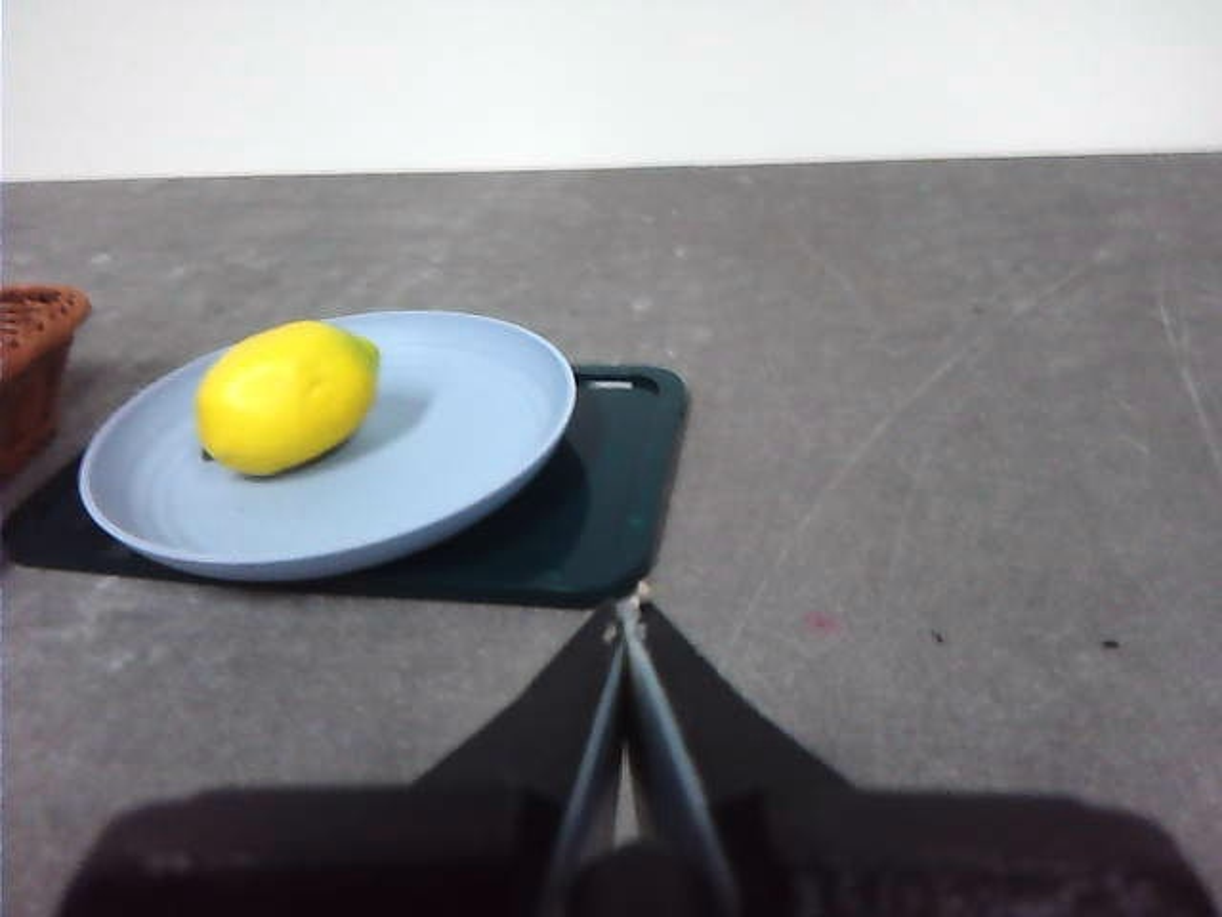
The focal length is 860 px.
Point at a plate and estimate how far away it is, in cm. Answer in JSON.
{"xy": [472, 409], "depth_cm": 40.1}
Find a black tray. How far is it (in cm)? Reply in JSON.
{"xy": [569, 543], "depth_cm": 32.5}
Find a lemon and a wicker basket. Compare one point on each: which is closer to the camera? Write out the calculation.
Lemon: pixel (291, 390), depth ≈ 34.1 cm
Wicker basket: pixel (41, 316), depth ≈ 40.5 cm
Compare the depths: 34.1 < 40.5
Closer: lemon
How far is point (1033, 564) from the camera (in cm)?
30.5
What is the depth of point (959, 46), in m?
0.648
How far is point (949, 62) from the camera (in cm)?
65.4
